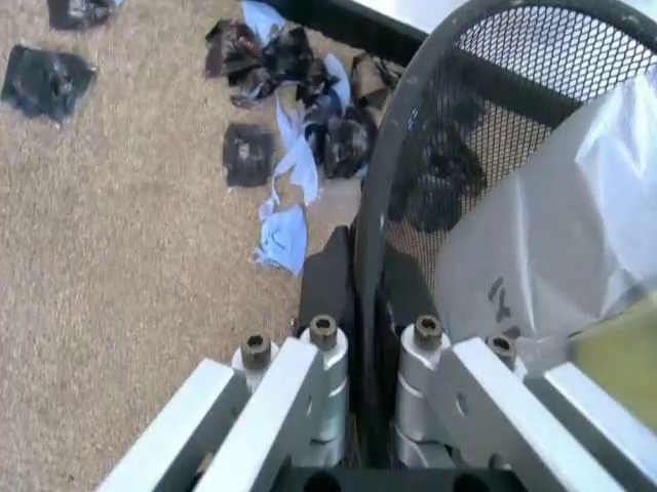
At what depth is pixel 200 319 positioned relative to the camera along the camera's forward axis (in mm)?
354

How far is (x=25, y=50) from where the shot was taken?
339mm

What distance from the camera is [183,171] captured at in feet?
1.214

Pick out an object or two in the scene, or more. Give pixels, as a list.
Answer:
- trash bin [411,196]

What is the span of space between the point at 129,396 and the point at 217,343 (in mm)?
89

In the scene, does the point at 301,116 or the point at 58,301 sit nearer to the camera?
the point at 58,301

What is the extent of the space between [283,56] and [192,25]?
0.111 meters

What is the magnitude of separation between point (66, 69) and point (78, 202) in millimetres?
111

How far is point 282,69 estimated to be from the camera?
0.408 meters

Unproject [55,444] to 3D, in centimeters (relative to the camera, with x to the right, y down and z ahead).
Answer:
(-25.0, 13.5, 30.4)

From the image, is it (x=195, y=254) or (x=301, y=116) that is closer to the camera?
(x=195, y=254)

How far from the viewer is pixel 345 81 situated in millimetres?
420

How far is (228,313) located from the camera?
1.188 feet

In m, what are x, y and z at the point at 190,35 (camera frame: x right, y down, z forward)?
(-0.163, -0.191, 0.393)

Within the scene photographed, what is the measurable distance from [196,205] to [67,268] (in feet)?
0.428

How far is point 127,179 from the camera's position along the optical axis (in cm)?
35.3

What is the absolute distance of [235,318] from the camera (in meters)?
0.364
